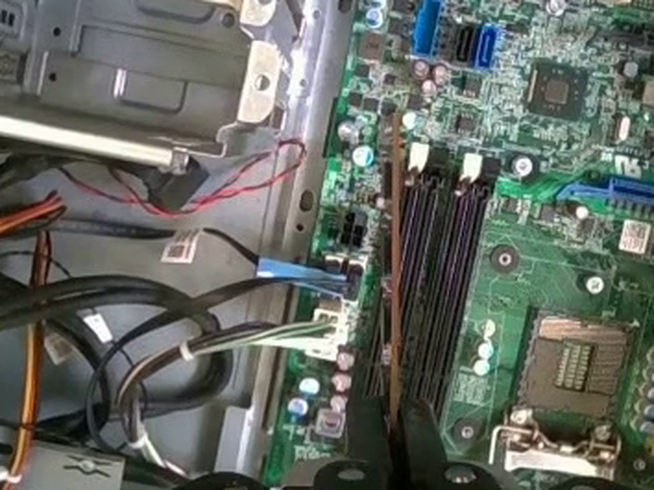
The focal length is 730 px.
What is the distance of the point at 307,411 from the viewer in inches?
12.16

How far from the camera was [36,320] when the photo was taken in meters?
0.249

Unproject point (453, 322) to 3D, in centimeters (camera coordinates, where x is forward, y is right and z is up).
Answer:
(30.0, 5.2, -3.1)

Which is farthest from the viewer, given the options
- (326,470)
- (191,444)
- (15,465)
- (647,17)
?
(191,444)

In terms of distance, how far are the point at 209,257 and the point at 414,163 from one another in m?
0.094

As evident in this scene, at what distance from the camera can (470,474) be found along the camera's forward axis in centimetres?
12.1

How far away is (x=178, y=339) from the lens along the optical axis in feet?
1.043

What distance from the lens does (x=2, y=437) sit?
0.268m

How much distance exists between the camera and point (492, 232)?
300mm

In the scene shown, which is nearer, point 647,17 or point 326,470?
point 326,470

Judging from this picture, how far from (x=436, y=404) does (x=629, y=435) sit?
0.084 metres

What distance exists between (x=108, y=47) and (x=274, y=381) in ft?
0.523

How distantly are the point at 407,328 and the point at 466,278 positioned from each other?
3.1 centimetres

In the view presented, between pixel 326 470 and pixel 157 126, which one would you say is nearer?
pixel 326 470

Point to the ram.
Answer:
(398, 246)

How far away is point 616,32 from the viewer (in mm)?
287

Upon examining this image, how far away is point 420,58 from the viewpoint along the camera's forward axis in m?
0.289

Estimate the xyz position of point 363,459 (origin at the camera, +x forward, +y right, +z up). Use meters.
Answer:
(0.130, 0.006, -0.037)
